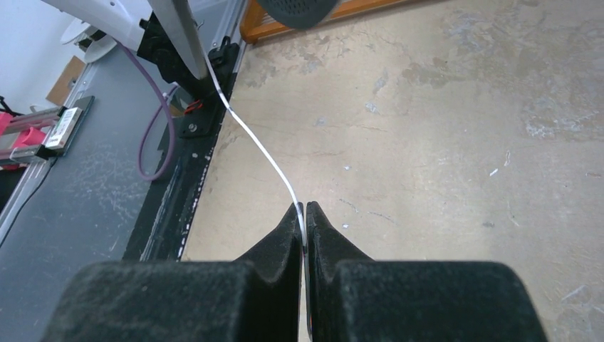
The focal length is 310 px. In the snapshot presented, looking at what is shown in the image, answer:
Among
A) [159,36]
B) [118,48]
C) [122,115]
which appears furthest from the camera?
[118,48]

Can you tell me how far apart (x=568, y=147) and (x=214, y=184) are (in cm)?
41.5

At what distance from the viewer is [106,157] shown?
1.994ft

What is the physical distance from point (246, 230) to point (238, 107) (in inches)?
8.56

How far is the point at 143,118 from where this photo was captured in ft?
2.004

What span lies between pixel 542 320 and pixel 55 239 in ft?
2.369

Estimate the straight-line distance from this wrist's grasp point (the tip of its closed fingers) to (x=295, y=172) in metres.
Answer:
0.252

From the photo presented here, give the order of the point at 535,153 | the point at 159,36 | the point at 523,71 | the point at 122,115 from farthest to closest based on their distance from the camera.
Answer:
the point at 122,115 → the point at 159,36 → the point at 523,71 → the point at 535,153

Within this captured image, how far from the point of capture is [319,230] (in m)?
0.104

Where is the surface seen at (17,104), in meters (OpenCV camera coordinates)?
(-2.060, -0.509, 2.169)

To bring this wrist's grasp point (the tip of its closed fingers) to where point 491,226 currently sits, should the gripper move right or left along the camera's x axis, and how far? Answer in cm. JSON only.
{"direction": "right", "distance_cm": 16.8}

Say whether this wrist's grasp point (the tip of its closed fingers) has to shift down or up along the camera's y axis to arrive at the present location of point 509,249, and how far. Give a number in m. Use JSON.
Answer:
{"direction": "down", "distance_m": 0.048}

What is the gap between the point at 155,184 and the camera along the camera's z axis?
0.504m

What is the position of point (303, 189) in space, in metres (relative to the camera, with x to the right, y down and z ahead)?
(-0.005, 0.016, 0.384)

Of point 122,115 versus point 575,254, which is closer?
point 575,254

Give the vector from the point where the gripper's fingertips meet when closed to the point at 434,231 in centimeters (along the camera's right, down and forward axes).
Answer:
(12.4, 3.9, 14.8)

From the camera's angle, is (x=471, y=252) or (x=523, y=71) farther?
(x=523, y=71)

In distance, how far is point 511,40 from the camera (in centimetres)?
34.8

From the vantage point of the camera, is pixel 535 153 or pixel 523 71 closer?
pixel 535 153

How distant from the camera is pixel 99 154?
2.049 ft

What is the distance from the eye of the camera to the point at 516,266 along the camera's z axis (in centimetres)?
25.8

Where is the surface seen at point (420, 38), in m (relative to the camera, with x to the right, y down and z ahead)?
(0.149, -0.182, 0.405)

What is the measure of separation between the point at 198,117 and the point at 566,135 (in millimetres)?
492

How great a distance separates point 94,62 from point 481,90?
37.69 inches

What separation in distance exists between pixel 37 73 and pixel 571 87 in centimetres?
310.1

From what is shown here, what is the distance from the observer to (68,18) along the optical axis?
246.0 centimetres

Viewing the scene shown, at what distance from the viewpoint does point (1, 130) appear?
0.847 meters
